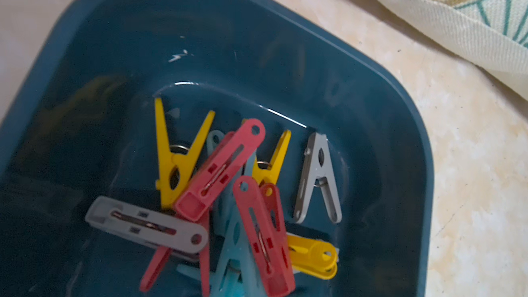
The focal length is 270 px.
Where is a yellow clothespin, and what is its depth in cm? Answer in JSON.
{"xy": [312, 253], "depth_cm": 13.9}
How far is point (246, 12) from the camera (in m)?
0.116
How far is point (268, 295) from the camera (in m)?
0.129
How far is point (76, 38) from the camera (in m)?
0.085
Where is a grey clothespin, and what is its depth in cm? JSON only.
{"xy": [317, 175], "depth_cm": 17.1}
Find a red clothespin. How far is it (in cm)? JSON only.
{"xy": [259, 202], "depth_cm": 12.6}
